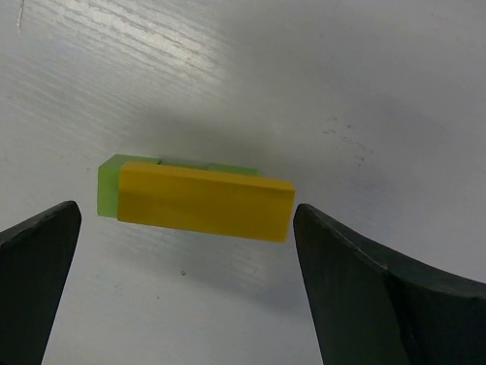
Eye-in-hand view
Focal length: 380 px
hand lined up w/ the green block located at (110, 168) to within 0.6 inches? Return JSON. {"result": false}
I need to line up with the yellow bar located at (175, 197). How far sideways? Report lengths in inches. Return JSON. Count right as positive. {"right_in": -0.2}
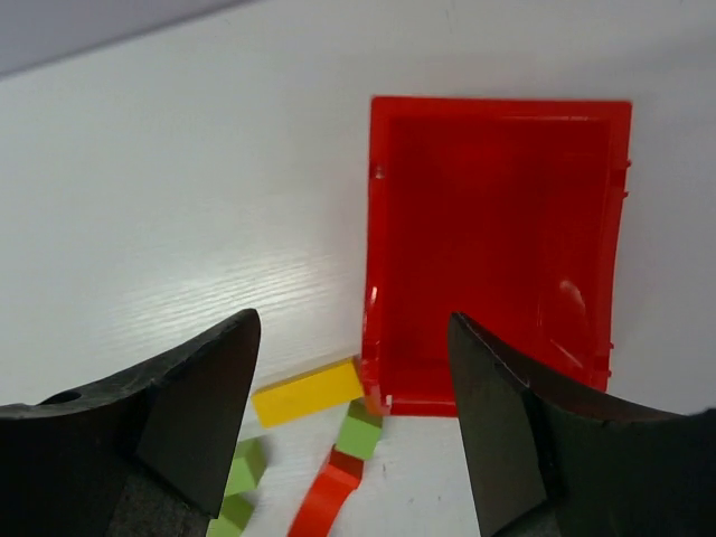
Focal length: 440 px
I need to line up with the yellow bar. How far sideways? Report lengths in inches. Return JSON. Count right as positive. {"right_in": -0.8}
